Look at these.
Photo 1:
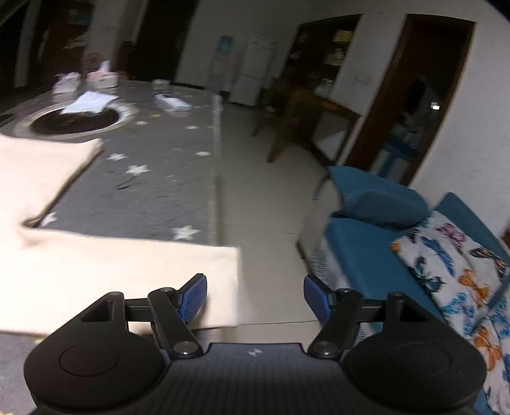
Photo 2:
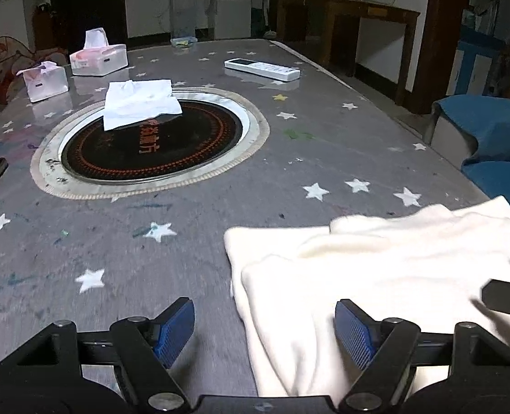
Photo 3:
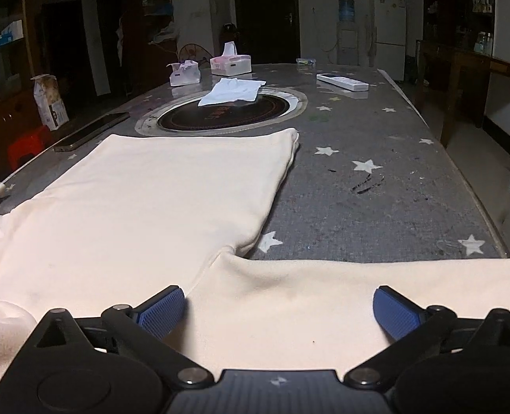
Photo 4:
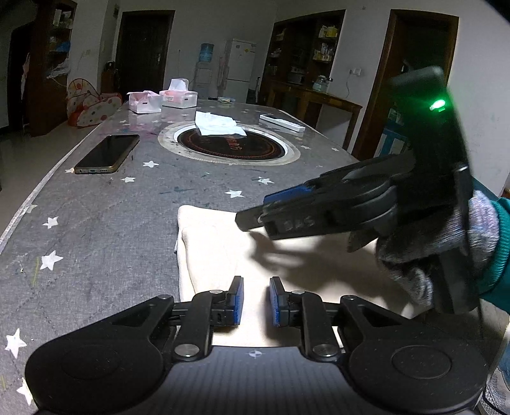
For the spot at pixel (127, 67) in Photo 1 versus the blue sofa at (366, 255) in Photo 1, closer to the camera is the blue sofa at (366, 255) in Photo 1.
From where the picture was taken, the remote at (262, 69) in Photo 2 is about 1.9ft away.
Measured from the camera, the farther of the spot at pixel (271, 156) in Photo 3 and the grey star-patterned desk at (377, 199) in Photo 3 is the spot at pixel (271, 156) in Photo 3.
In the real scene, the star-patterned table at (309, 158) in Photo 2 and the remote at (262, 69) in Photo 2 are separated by 1.0ft, point to point.
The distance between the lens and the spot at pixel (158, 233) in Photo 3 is 0.7ft.
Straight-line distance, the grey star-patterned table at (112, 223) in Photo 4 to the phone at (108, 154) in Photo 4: 0.6ft.
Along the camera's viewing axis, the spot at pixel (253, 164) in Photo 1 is 6.9ft out.
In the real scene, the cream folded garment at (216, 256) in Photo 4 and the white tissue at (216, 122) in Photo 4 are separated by 1.6ft, point to point.
